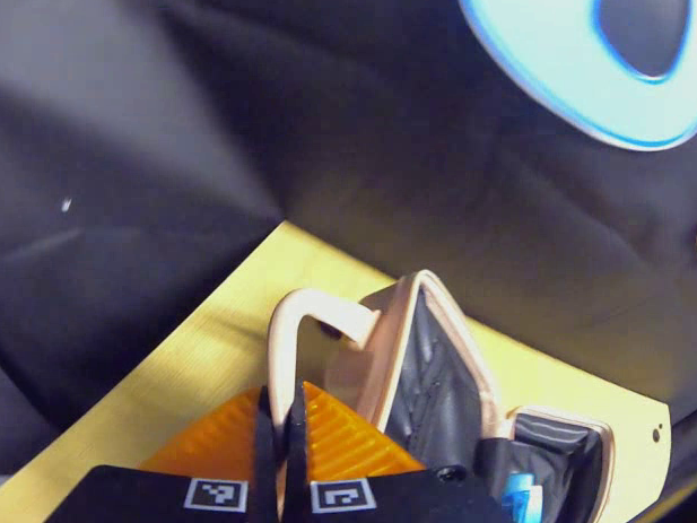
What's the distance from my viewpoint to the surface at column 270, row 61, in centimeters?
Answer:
27.2 centimeters
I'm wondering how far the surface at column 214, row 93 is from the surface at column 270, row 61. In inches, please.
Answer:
2.7 inches
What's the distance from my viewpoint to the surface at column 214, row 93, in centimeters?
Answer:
29.6 centimeters
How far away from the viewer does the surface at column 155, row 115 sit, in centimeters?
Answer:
29.3 centimeters
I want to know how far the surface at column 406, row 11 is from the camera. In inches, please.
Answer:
8.6 inches
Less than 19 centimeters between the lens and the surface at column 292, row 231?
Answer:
no
